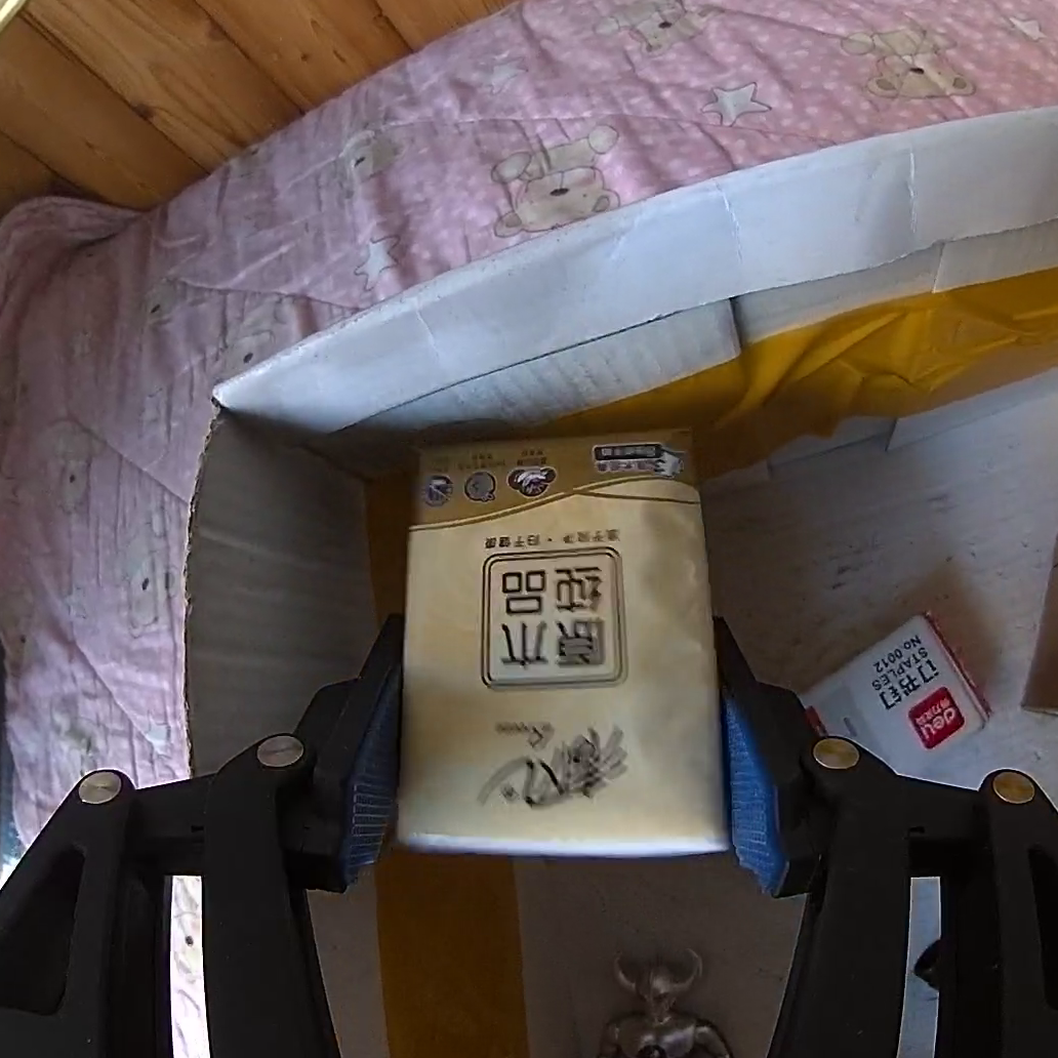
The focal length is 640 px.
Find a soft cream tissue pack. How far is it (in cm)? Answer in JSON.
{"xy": [559, 658], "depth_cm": 9.4}
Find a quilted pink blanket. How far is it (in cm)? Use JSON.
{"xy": [730, 52], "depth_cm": 24.4}
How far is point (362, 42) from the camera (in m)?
0.330
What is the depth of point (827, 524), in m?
0.171
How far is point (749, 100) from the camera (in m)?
0.230
